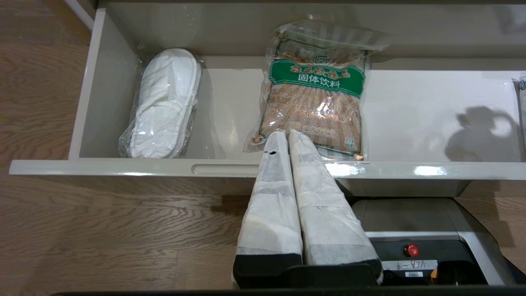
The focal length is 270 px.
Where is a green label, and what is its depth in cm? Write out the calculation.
Position in the image: (329, 78)
Edges: (270, 67), (363, 83)
Size in pixels = sqrt((363 - 270)^2 + (83 - 67)^2) = 94 px
Real size: about 18.9 cm
Distance from the camera = focal length * real size / size in pixels = 270 * 18.9 / 94 = 54.3 cm
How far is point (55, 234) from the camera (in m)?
0.88
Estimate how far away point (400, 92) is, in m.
0.57
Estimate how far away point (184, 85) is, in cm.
51.5
